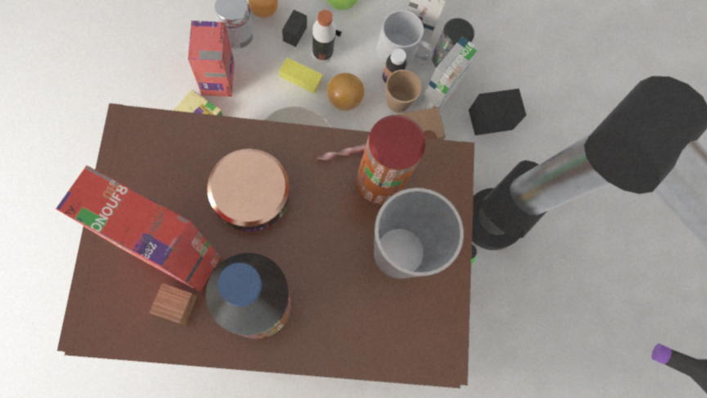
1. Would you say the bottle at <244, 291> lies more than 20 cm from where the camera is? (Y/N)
Y.
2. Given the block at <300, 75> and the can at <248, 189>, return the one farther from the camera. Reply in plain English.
Comparing how far the block at <300, 75> and the can at <248, 189> are from the camera, the farther is the block.
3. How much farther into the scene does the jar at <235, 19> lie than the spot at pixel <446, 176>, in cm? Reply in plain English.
The camera's distance to the jar at <235, 19> is greater than its distance to the spot at pixel <446, 176> by 51.2 cm.
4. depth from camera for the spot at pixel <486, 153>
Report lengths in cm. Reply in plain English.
Seen from the camera, the spot at pixel <486, 153> lies at a depth of 126.9 cm.
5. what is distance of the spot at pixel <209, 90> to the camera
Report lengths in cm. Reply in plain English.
The z-distance from the camera to the spot at pixel <209, 90> is 122.5 cm.
